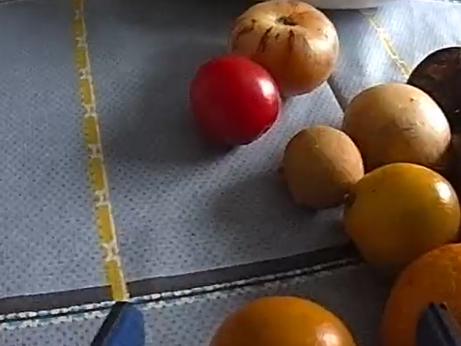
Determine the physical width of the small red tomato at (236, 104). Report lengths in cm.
The small red tomato at (236, 104): about 3.0 cm.
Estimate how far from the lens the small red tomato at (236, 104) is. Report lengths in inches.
Its depth is about 7.0 in.
